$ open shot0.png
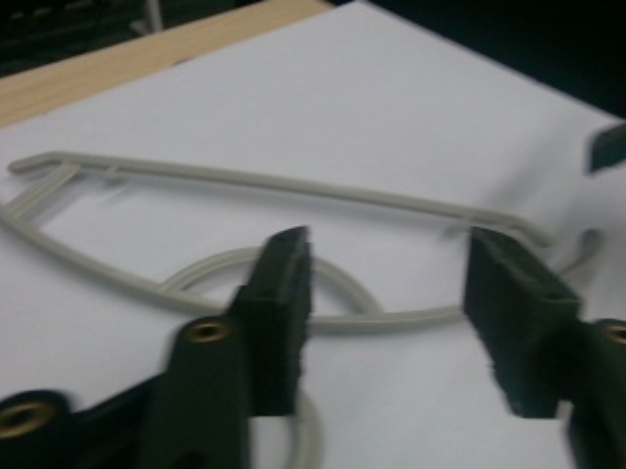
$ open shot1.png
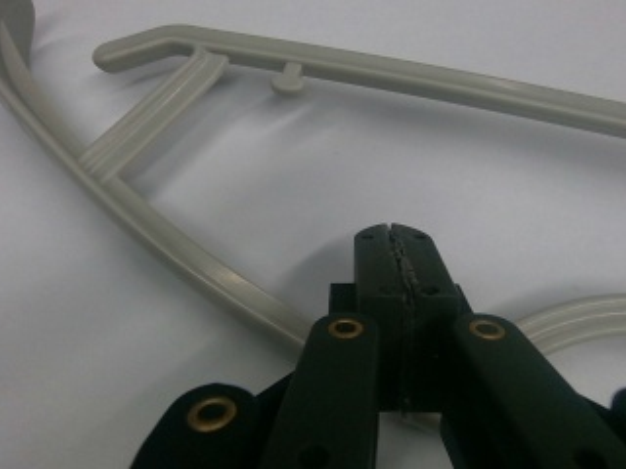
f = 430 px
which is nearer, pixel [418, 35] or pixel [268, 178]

pixel [268, 178]

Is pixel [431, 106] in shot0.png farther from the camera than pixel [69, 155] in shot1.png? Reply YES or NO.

YES

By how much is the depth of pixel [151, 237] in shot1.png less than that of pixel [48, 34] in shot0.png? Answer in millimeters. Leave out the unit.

1642

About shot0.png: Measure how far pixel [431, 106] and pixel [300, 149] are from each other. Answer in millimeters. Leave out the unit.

148

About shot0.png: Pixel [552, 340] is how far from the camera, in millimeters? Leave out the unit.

68

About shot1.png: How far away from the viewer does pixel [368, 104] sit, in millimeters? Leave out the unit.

144

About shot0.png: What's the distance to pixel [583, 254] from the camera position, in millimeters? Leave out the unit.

273

